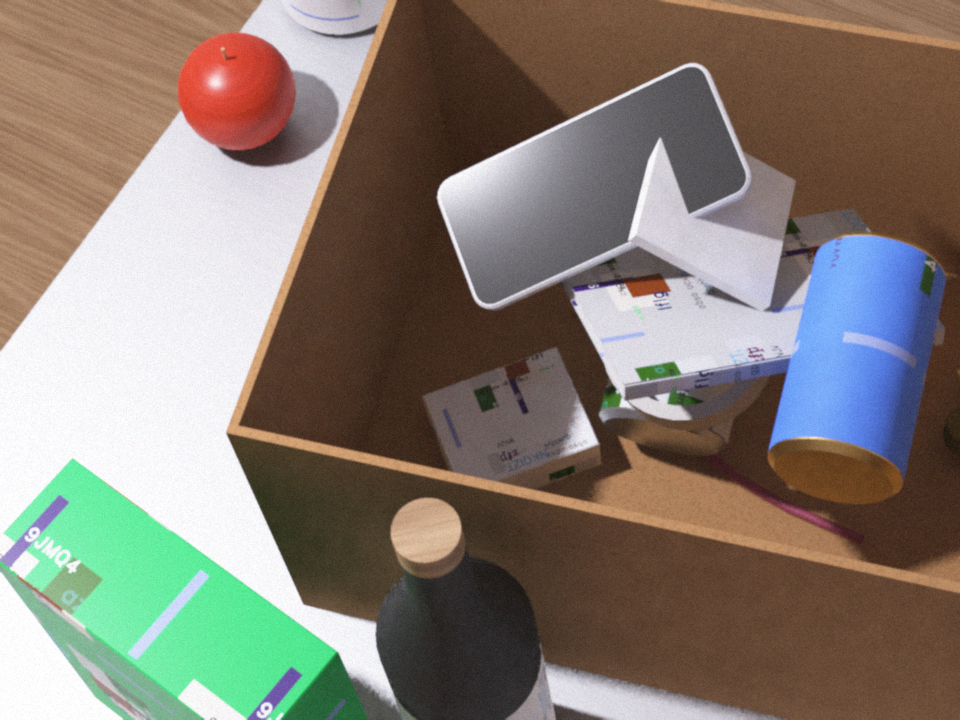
the bottle at 457,628-the phone at 589,186 closer to camera: The bottle
distance from camera to the tile at 720,236: 109.4 centimeters
nearer item, pixel 122,60 vs the box at 515,424: The box at 515,424
camera range to pixel 906,173: 119.6 centimeters
pixel 133,320 range from camera: 131.8 centimeters
pixel 938,70 camera range: 110.7 centimeters
depth at pixel 321,435: 116.5 centimeters
